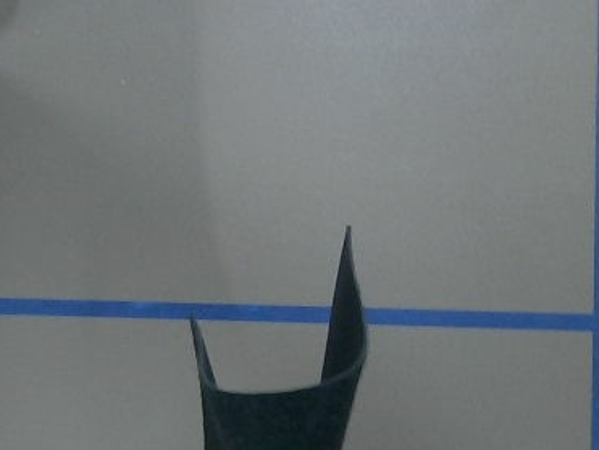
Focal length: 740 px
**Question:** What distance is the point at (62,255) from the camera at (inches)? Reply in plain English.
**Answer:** Depth: 16.9 inches.

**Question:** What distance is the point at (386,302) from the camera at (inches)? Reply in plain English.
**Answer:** Depth: 17.3 inches.

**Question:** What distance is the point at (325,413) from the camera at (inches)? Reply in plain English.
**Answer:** Depth: 5.2 inches.

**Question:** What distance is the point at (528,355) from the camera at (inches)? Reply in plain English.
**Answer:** Depth: 17.5 inches.

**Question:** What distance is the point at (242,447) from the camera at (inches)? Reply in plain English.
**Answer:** Depth: 5.3 inches.

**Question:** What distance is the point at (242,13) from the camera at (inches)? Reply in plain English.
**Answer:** Depth: 17.3 inches.

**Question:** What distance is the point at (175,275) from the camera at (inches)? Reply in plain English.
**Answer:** Somewhere near 17.0 inches.

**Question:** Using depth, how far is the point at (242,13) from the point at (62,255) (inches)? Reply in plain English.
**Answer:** Roughly 7.0 inches in a straight line.

